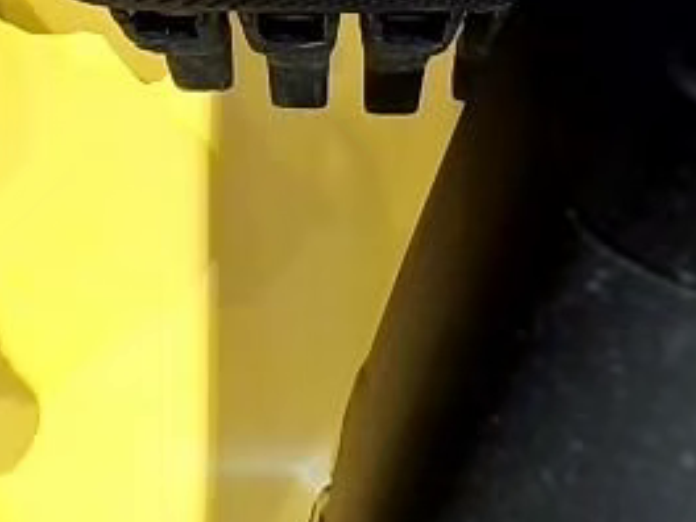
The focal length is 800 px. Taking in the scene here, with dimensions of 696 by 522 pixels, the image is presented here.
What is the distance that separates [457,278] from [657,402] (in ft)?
0.063

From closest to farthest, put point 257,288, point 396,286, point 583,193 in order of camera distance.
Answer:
point 583,193, point 396,286, point 257,288

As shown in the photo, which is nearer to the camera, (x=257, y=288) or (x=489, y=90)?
(x=489, y=90)

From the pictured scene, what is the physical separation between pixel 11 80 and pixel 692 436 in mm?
149

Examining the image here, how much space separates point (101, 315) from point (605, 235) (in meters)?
0.174

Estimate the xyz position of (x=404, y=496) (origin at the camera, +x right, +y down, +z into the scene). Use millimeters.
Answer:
(6, 23, 83)

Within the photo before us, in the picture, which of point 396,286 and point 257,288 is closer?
point 396,286

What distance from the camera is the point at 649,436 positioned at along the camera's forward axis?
0.069 m

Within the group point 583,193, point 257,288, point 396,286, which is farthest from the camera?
point 257,288

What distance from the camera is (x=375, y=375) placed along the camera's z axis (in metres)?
0.089

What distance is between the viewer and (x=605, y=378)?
0.220ft

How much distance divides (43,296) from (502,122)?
0.505ft

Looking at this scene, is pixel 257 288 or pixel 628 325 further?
pixel 257 288

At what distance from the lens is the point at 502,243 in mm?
65

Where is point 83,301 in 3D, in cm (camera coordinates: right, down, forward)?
(-6.6, 1.0, 20.5)

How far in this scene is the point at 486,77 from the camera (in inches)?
2.66

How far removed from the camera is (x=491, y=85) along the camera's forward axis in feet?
0.217

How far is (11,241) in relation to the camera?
0.179m

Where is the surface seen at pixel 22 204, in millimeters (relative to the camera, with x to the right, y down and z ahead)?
(-72, -13, 179)

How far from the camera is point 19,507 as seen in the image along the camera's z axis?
202mm

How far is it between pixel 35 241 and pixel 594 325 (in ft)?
0.499

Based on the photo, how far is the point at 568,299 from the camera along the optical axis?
0.064 m

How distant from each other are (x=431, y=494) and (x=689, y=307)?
0.032 meters
